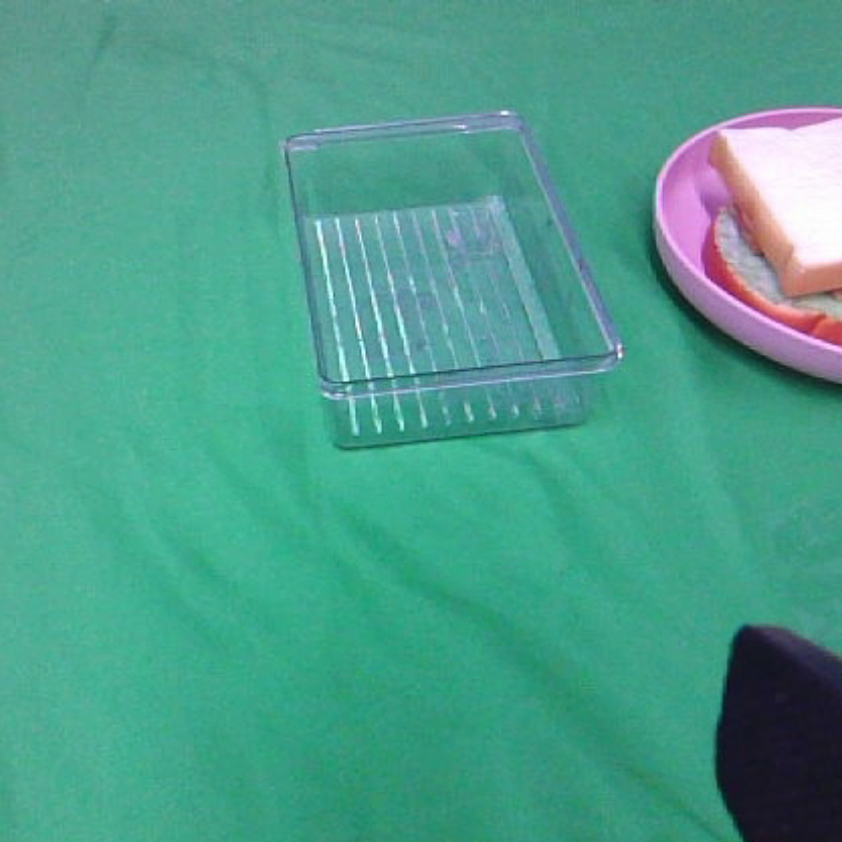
Question: Checking alignment with the sandwich: does the arm go left or right?
Answer: right

Question: Estimate the camera's range to the sandwich. I need it in cm. Just the number.
Answer: 46.8

